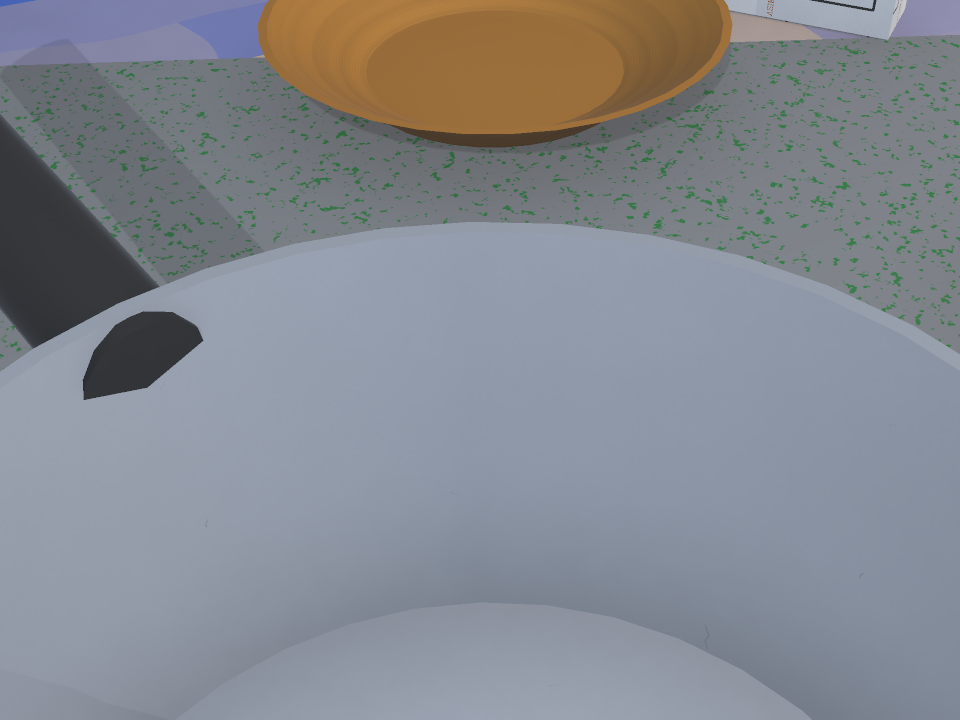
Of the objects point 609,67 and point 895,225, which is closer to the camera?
point 895,225

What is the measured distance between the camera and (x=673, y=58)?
17.08 inches

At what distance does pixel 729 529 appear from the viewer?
237 millimetres

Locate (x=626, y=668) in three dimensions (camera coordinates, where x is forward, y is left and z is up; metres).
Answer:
(0.257, -0.029, -0.061)

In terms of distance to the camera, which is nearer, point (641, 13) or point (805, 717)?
point (805, 717)

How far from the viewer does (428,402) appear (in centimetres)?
23.5

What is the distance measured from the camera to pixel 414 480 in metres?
0.246

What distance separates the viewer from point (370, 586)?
261 millimetres

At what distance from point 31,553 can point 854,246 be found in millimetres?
254

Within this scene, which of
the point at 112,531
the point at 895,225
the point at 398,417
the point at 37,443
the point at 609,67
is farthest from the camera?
the point at 609,67

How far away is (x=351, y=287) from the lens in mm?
216

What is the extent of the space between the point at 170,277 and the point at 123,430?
0.165 metres

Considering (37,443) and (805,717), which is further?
(805,717)

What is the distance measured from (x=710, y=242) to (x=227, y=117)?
169 mm

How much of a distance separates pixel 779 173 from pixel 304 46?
0.164m

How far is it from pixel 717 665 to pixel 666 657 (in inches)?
0.40

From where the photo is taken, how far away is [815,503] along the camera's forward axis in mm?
220

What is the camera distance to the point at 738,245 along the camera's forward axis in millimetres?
374

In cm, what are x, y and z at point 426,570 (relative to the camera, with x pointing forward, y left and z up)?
(26.2, 1.1, -4.2)

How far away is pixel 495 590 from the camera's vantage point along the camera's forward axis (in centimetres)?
26.7

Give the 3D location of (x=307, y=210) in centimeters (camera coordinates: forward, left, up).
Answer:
(39.1, 5.2, 4.5)

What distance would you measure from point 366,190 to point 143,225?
0.067m

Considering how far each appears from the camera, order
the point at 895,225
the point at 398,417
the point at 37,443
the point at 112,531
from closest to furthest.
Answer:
the point at 37,443
the point at 112,531
the point at 398,417
the point at 895,225
